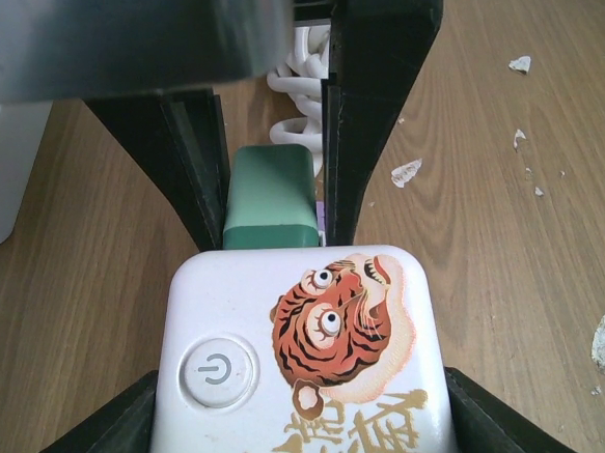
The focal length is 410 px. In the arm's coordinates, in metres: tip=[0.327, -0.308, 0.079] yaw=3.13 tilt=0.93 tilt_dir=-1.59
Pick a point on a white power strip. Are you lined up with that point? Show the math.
White power strip: at (7, 132)
Going straight down, the gripper lands at: (305, 395)
Gap right in the picture ~ -0.139 m
Gap up in the picture ~ 0.126 m
Picture right, in the arm's axes = (cos(yaw), sin(yaw)) = (cos(3.13), sin(3.13)) = (-1.000, 0.012)
Picture up, in the arm's axes = (-sin(yaw), cos(yaw)) = (-0.012, -1.000)
Move = gap right * picture right + gap up * picture up = -0.139 * (-1.000, 0.012) + 0.126 * (-0.012, -1.000) = (0.137, -0.128) m
New position = tip + move = (0.327, -0.308) + (0.137, -0.128) = (0.464, -0.436) m
Length of the move = sqrt(0.137**2 + (-0.128)**2) = 0.187 m
Lined up (within 0.02 m)? 0.187 >= 0.02, so no
